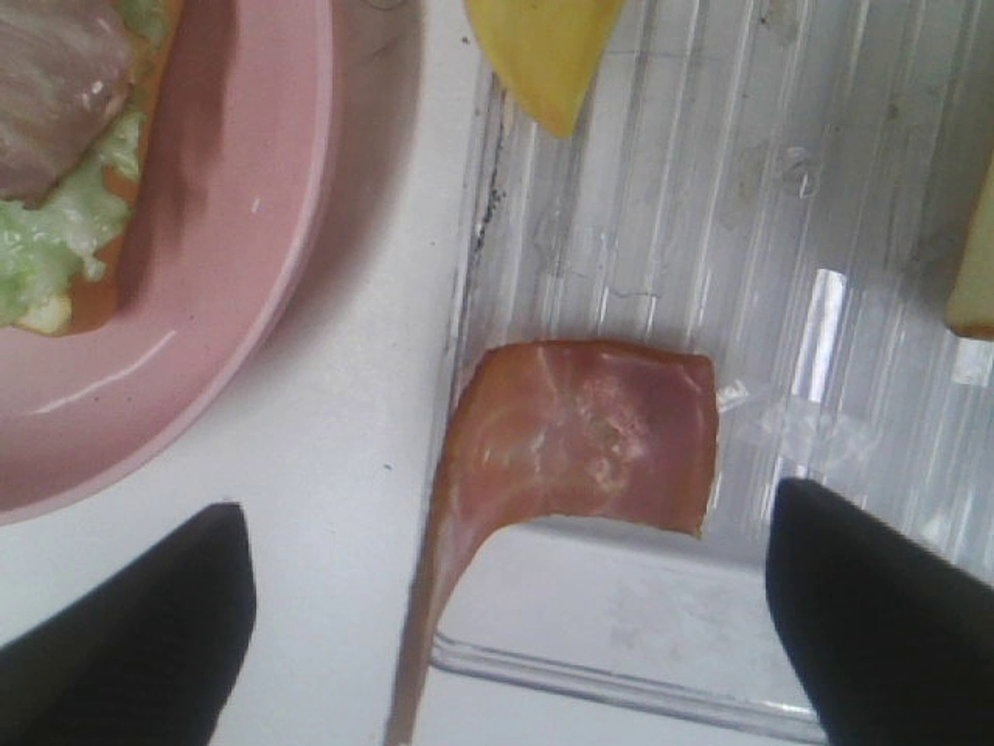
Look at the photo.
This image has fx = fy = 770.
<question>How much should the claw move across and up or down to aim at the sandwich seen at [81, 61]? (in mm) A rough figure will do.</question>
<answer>left 82, then up 69</answer>
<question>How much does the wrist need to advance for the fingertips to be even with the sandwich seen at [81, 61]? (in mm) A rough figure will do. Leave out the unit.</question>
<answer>67</answer>
